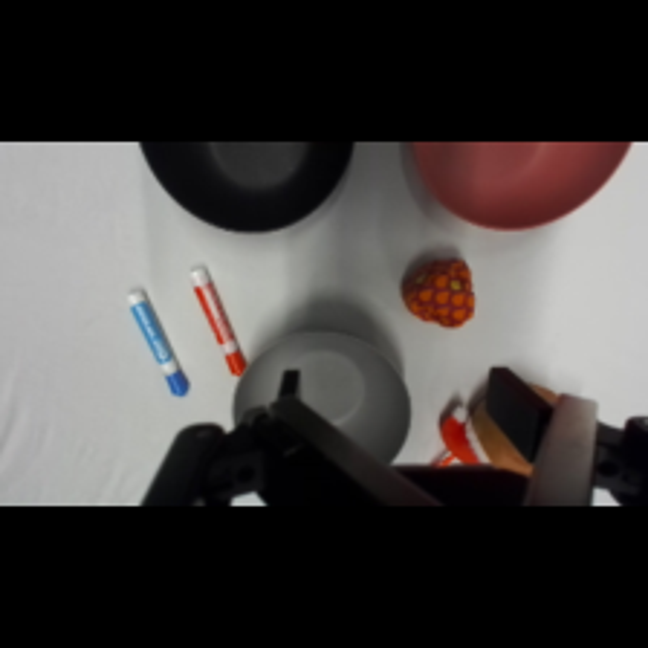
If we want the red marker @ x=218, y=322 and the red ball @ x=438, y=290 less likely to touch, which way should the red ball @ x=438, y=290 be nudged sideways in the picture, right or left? Right.
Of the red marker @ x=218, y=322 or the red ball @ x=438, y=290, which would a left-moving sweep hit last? The red marker.
